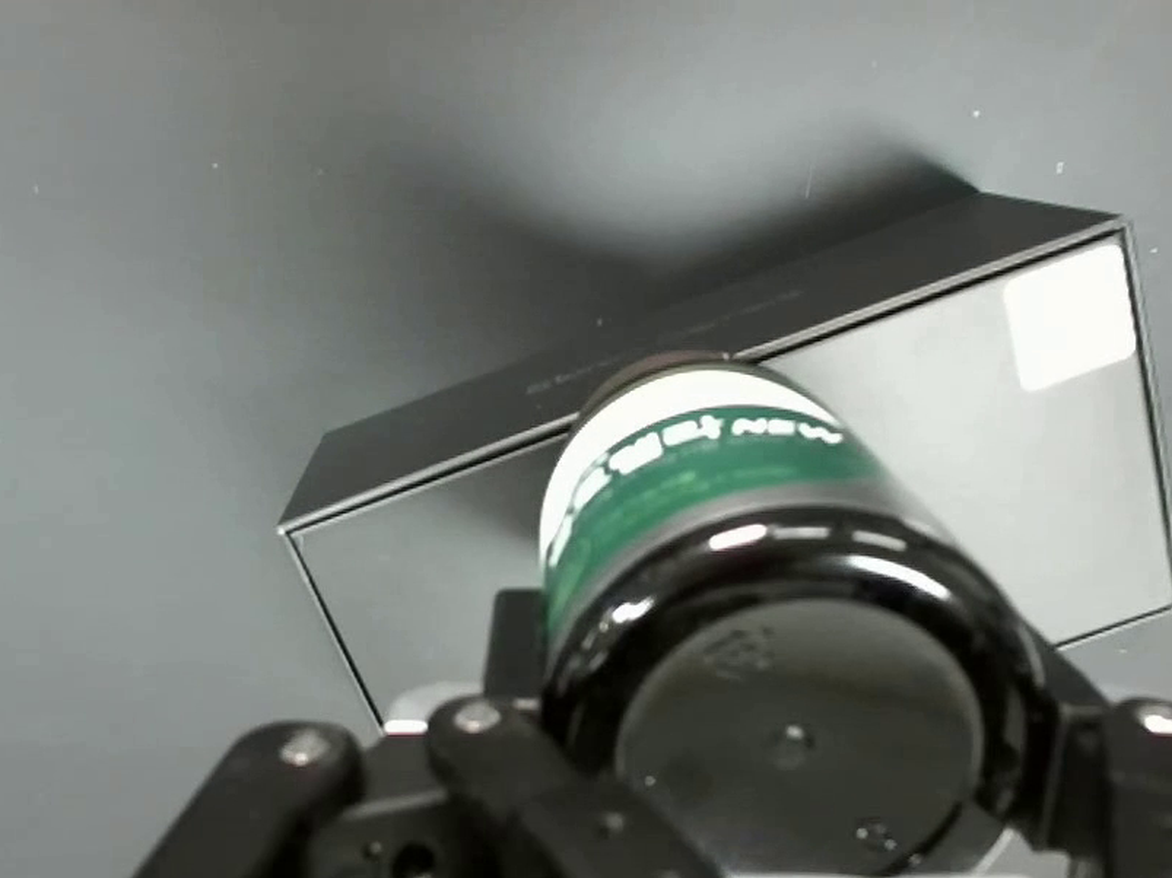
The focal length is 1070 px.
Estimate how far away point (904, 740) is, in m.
0.14
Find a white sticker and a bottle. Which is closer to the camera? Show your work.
White sticker: pixel (1069, 296), depth ≈ 23.6 cm
Bottle: pixel (796, 661), depth ≈ 13.3 cm
Depths: 13.3 < 23.6
Answer: bottle
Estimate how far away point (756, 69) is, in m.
0.29
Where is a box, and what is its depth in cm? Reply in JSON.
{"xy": [952, 325], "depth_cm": 23.7}
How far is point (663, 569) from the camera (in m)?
0.13
